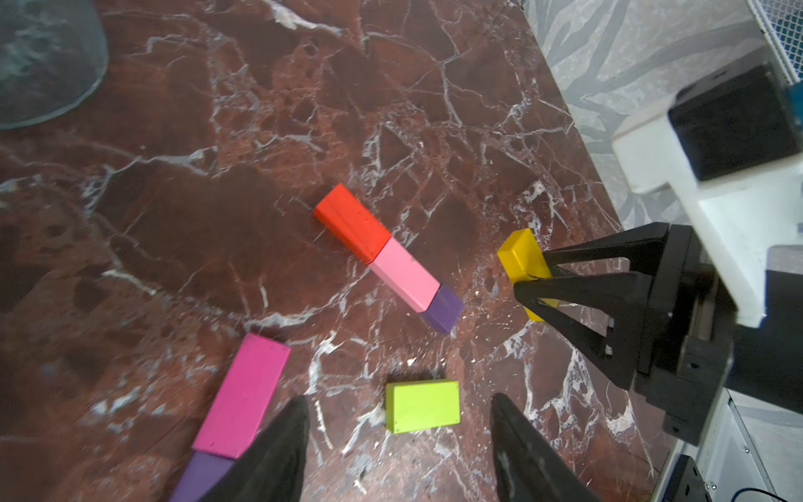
- What's the small purple cube located at [444, 311]'s width?
- 30mm
- Does the pink bar located at [230, 427] fit in 18mm of space side to side?
- no
- Can you see whether the small purple cube located at [444, 311] or the pink bar located at [230, 427] is farther from the camera?
- the small purple cube
